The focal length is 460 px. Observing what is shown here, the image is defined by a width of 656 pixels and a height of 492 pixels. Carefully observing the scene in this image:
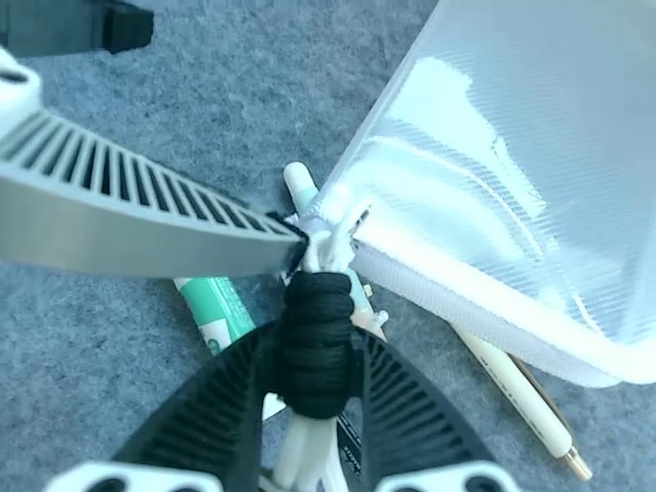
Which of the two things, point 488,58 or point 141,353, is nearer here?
point 141,353

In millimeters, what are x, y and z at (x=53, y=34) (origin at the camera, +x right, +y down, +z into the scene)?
(-80, -59, 129)

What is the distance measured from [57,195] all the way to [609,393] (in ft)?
0.659

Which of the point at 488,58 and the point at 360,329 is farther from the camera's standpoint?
the point at 488,58

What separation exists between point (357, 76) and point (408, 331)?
12.0 centimetres

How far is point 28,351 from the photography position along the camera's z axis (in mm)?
182

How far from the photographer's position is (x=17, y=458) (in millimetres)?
173

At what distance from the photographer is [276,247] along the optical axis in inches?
4.24

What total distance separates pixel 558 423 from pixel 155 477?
6.12 inches

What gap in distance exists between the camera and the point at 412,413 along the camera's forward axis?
91mm

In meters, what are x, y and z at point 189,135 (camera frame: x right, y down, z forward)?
(-0.067, -0.049, 0.206)

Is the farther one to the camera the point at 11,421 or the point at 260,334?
the point at 11,421

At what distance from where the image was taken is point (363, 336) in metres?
0.117

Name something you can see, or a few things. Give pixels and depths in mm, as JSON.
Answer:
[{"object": "cream pen", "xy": [513, 394], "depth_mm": 178}]

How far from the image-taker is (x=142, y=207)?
0.085 meters

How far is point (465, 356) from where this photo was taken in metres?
0.188

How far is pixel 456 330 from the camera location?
18.6cm

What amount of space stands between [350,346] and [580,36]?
0.204 metres
